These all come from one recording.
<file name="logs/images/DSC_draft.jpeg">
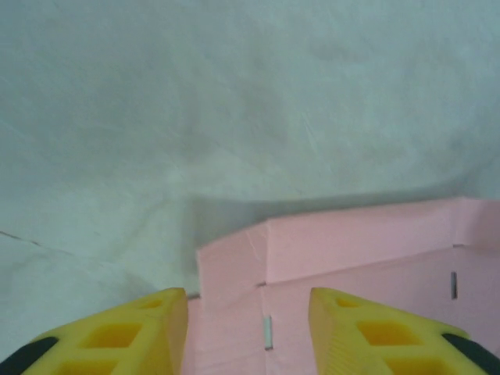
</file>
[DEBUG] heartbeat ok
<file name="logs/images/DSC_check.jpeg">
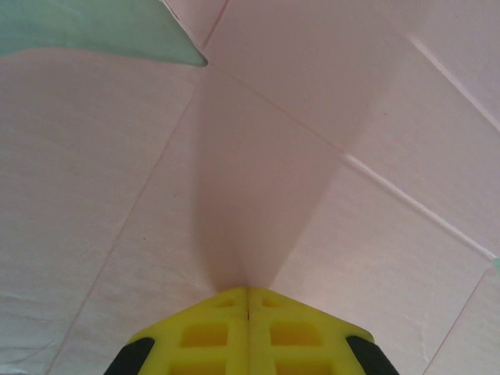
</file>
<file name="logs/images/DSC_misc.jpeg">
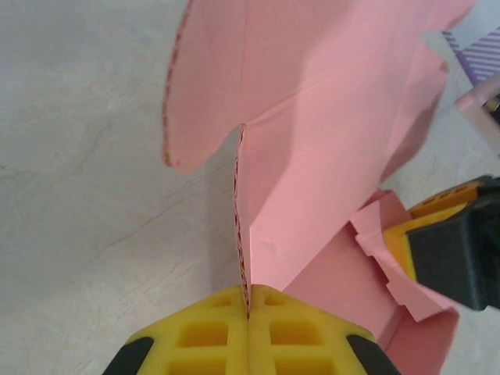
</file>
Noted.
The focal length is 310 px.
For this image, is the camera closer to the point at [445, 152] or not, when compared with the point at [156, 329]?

No

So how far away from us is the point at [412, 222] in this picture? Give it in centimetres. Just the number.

20.5

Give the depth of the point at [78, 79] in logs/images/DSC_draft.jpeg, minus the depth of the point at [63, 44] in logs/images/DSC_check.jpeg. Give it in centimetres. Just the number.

7.4

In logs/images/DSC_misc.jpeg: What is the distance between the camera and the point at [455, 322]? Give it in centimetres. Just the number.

21.2

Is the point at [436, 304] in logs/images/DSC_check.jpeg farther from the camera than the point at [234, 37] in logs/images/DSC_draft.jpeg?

No

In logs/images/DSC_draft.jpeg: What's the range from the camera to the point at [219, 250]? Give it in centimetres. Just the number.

16.4

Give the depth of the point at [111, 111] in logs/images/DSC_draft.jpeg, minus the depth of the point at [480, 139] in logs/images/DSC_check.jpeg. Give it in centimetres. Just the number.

3.3

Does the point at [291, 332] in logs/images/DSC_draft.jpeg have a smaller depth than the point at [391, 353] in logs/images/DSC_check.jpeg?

No

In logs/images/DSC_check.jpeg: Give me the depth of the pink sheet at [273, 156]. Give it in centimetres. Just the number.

8.7

